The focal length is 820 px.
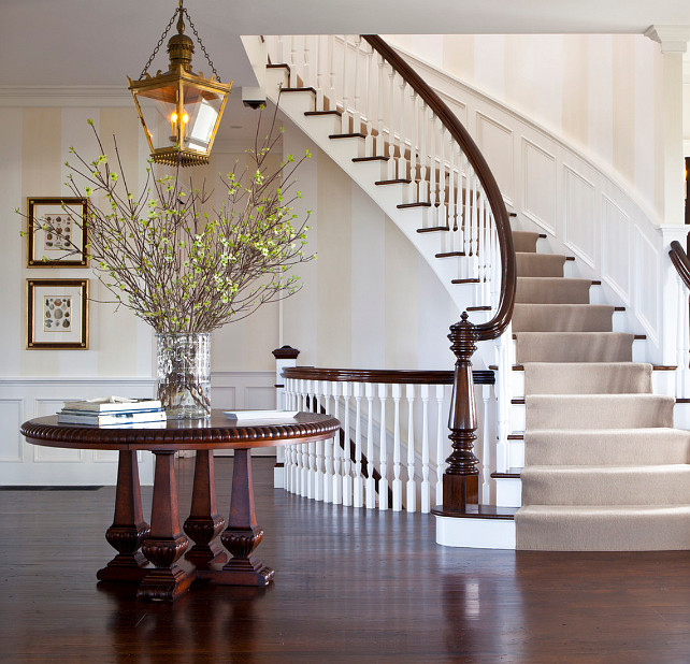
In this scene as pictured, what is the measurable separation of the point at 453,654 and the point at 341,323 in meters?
4.67

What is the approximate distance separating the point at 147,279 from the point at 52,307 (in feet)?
10.6

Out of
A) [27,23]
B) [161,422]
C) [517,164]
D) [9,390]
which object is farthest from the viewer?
[517,164]

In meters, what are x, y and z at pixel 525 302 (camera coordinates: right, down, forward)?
(1.35, -0.22, 6.10)

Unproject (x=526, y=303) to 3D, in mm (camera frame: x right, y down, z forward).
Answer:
(1353, -213, 6098)

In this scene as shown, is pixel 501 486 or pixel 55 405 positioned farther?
pixel 55 405

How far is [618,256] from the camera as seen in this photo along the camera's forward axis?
5.91m

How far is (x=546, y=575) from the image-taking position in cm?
361

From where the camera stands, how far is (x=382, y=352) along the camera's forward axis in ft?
23.3

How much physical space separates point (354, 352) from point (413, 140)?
1.96 m

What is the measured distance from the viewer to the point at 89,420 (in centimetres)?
300

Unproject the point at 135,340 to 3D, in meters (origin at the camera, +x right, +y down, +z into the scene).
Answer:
(-1.57, 0.06, 6.11)

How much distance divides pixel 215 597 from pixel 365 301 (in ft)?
13.7

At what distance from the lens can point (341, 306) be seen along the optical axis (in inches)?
283

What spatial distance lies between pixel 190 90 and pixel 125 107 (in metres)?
3.62

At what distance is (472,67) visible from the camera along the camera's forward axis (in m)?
7.72

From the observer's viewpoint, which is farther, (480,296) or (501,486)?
(480,296)

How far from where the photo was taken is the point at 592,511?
409cm

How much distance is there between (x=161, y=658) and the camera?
263cm

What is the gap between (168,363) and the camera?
3293 mm

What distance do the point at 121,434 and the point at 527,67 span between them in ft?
19.3

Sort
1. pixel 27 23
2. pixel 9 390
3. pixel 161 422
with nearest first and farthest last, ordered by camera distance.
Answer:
1. pixel 161 422
2. pixel 27 23
3. pixel 9 390

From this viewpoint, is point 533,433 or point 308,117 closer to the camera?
point 533,433
